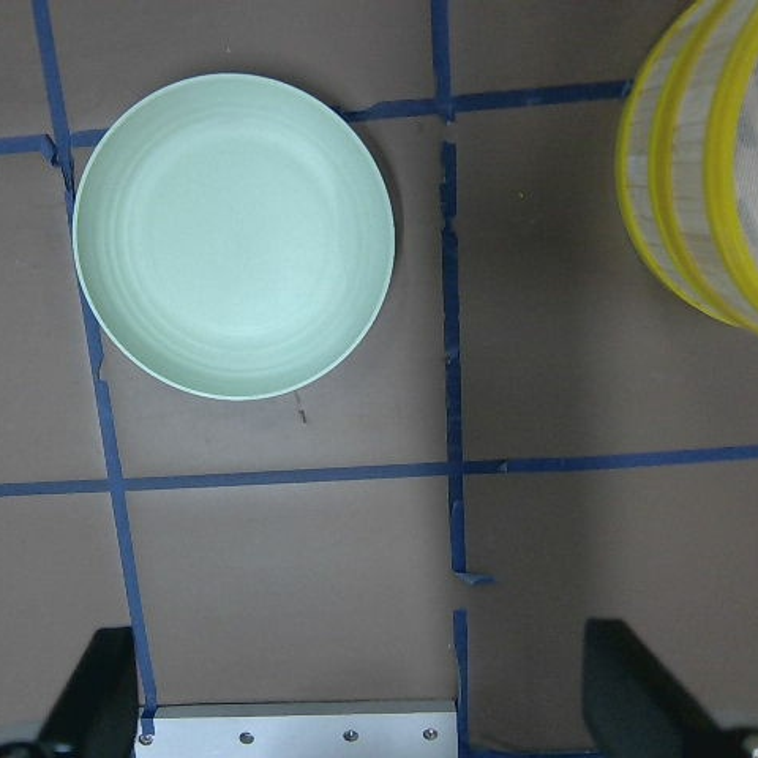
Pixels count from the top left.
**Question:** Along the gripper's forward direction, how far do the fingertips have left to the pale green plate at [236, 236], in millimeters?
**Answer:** Approx. 329 millimeters.

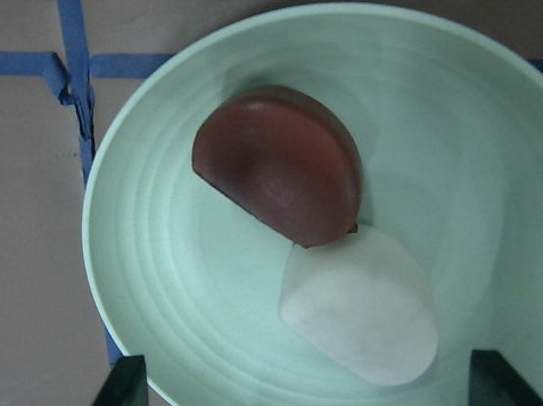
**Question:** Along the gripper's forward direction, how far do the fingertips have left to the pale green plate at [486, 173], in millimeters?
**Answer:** Approx. 45 millimeters.

